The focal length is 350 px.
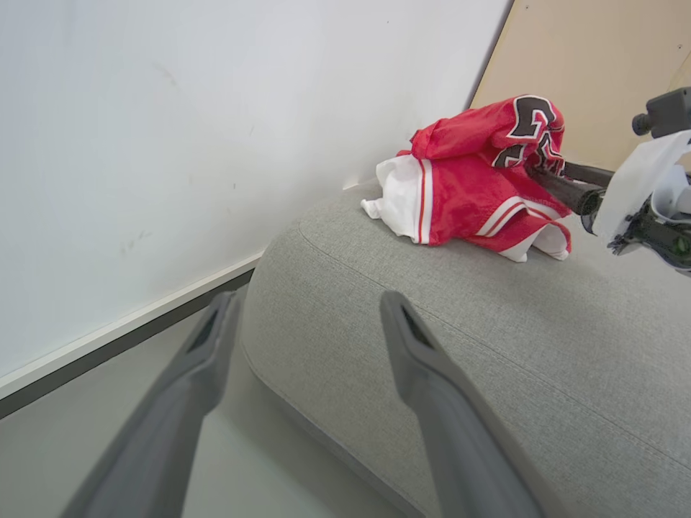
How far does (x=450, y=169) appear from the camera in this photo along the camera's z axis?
0.408 meters

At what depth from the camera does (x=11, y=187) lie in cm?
32.6

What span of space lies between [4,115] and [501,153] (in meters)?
0.494

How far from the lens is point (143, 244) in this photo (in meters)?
0.507

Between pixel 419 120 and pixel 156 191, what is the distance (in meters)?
0.977

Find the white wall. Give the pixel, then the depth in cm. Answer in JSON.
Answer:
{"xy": [56, 143], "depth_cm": 34.6}

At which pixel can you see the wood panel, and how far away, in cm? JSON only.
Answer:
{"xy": [604, 57], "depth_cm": 133.9}

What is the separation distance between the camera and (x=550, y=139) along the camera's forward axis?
378mm

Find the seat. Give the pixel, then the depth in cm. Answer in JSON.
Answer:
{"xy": [560, 346], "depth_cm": 33.6}

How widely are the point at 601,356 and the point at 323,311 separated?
260 millimetres

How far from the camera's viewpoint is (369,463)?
42.0 centimetres

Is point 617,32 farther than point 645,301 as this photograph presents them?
Yes

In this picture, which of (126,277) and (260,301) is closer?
(260,301)

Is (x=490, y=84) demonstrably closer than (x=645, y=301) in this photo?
No

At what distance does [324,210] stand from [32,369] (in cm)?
46.1

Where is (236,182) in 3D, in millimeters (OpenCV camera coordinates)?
(-197, -139, 620)

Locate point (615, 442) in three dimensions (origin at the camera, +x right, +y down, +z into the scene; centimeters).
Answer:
(22.0, 15.0, 29.8)

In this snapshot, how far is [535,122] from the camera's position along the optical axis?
1.140 ft

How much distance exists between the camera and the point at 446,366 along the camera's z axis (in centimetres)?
8.4

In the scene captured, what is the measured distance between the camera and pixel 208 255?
2.131ft
